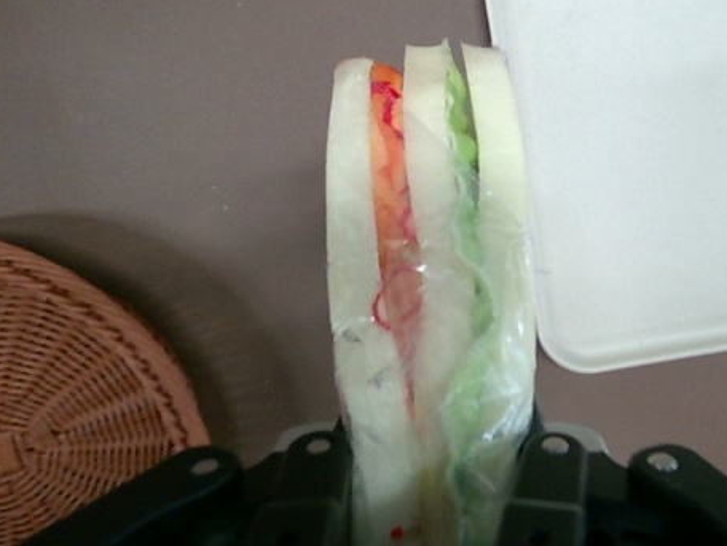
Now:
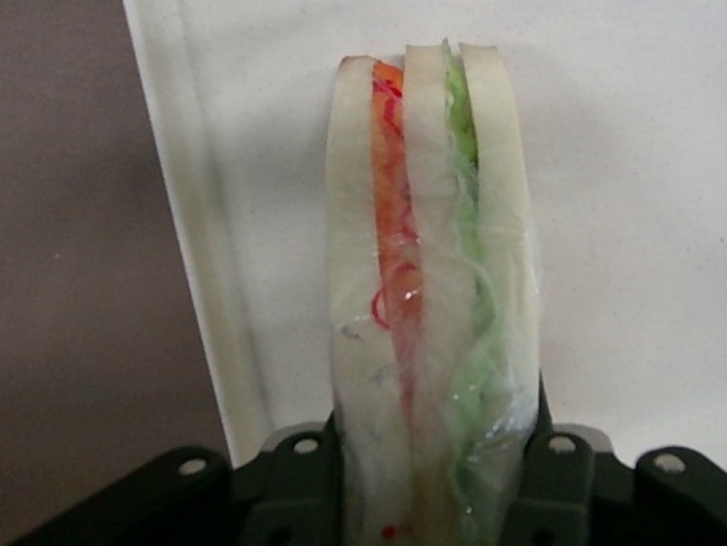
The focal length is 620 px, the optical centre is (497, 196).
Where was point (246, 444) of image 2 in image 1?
hidden
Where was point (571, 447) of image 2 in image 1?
on the gripper
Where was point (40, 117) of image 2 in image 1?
hidden
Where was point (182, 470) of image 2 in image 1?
on the gripper
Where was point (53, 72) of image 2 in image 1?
hidden
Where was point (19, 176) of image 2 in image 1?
hidden
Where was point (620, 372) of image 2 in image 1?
out of view
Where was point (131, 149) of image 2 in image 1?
hidden
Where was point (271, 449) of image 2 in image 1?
on the gripper
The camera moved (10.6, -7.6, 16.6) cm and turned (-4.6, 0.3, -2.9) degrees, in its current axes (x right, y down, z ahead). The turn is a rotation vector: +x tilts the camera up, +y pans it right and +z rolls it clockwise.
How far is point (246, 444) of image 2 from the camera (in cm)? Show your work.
In image 1: hidden, so can't triangulate
Estimated depth ≈ 21.8 cm
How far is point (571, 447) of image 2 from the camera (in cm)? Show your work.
In image 1: it moves with the camera, so can't triangulate
Estimated depth ≈ 11.5 cm
